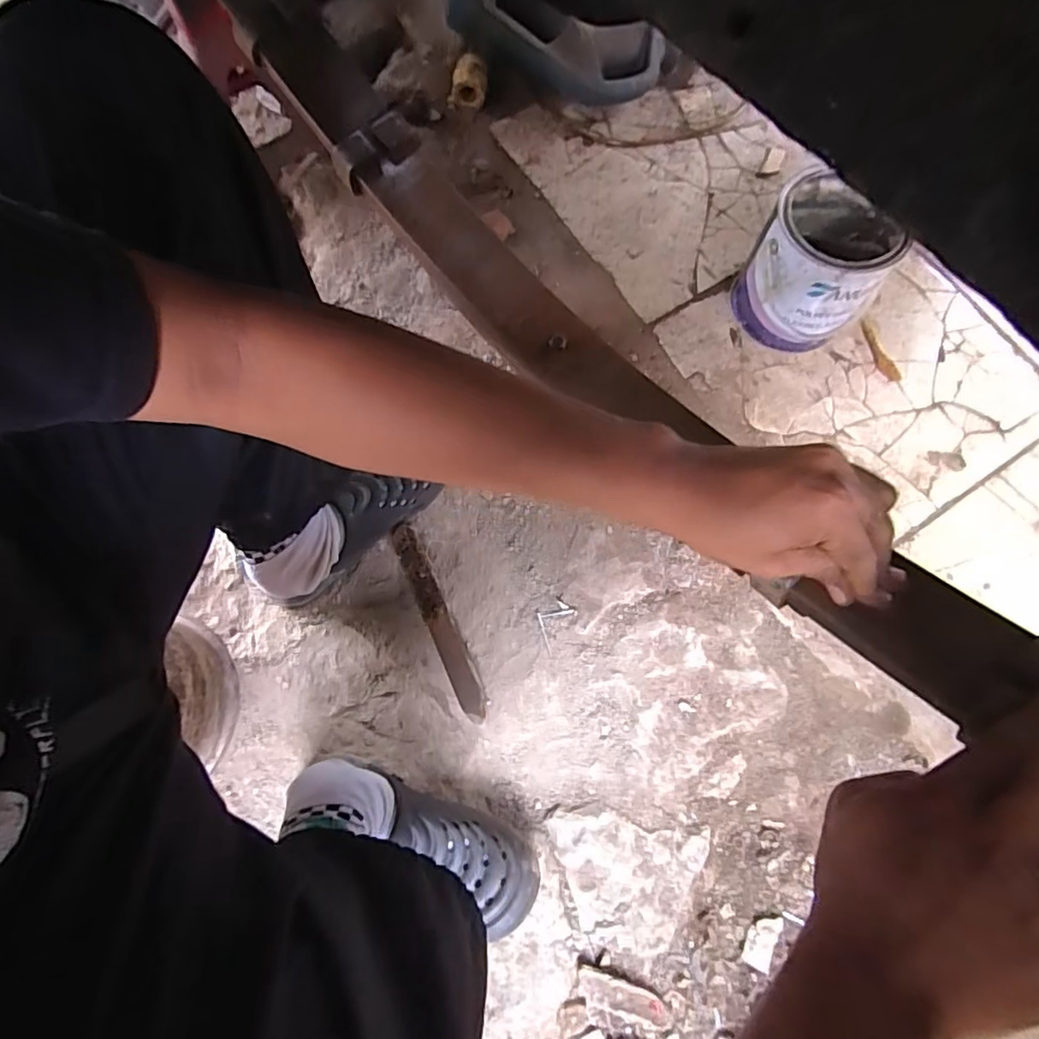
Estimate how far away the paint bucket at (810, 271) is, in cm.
69.7
